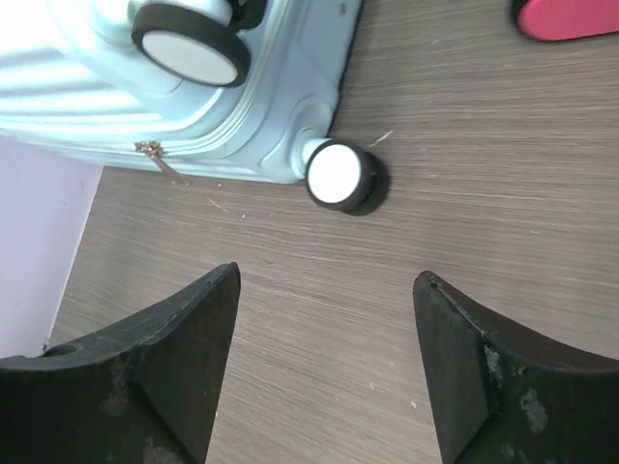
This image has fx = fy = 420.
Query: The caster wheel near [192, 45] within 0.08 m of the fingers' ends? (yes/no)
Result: no
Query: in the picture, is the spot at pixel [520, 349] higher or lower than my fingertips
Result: In the picture, the spot at pixel [520, 349] appears lower than the fingertips.
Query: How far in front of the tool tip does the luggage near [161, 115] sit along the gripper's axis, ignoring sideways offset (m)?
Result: 0.145 m or so.
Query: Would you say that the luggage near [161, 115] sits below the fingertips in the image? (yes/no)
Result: No.
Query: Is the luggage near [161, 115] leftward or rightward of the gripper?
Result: Left for the luggage near [161, 115].
